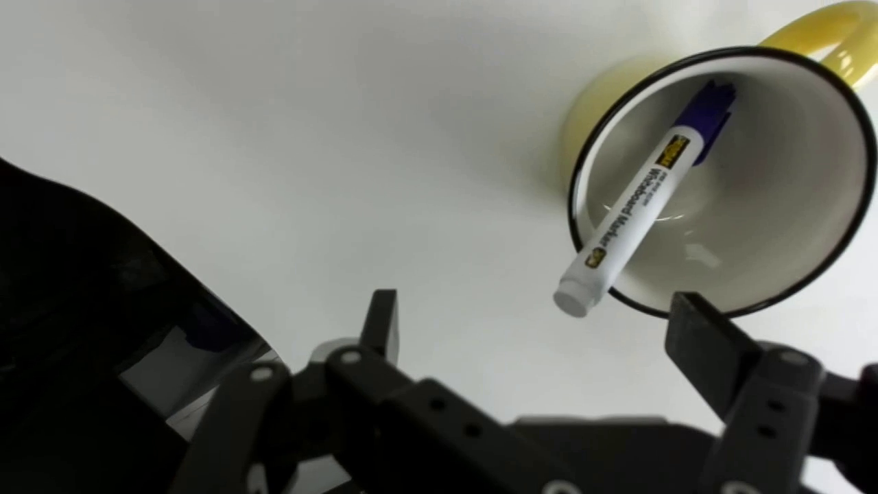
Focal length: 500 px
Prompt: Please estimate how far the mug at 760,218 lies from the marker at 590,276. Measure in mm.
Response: 96 millimeters

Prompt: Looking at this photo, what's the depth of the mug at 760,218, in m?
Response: 0.203 meters

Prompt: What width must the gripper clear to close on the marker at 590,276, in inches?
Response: 0.5 inches

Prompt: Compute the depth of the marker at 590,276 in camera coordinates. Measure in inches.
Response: 6.2 inches

